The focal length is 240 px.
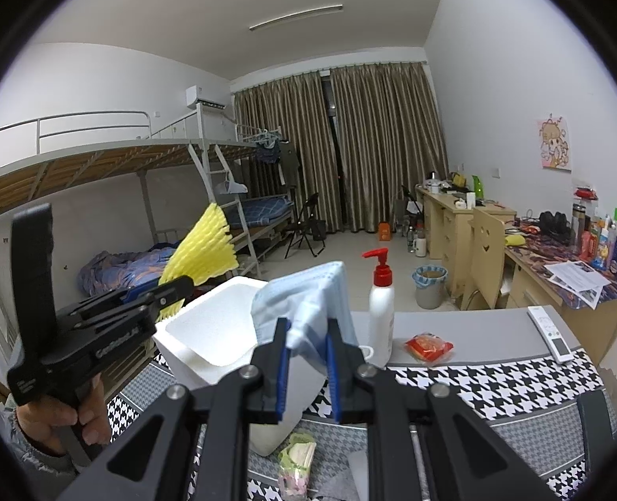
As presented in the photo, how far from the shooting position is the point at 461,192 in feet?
7.173

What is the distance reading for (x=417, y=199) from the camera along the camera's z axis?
3.193m

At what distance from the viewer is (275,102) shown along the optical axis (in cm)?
348.8

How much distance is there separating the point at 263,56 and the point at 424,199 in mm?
3268

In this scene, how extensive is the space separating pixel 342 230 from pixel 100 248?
3474mm

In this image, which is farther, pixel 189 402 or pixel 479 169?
pixel 479 169

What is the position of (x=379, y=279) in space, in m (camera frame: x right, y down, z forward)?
(0.100, 0.041, 0.331)

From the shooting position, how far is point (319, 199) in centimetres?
386.5

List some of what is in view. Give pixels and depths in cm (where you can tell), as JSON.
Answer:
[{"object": "wrapped packet", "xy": [294, 468], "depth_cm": 18.2}, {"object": "white remote", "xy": [551, 334]}, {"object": "red snack packet", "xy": [429, 348], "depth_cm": 35.0}, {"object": "yellow net", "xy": [202, 251]}, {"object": "houndstooth-covered table", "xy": [484, 385], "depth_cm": 26.0}, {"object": "light blue face mask", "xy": [306, 298], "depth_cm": 11.0}]

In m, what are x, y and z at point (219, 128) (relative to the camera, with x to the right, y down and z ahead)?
(-1.450, -2.023, 3.433)

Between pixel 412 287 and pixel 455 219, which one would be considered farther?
pixel 412 287

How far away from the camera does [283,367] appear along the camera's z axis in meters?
0.082

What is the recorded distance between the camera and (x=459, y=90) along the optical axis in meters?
1.905

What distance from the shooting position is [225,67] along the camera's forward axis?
2987 millimetres

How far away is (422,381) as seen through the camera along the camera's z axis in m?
0.311

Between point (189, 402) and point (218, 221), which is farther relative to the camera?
point (218, 221)

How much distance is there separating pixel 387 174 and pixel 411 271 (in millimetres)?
1787

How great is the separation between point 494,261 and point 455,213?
0.748 metres
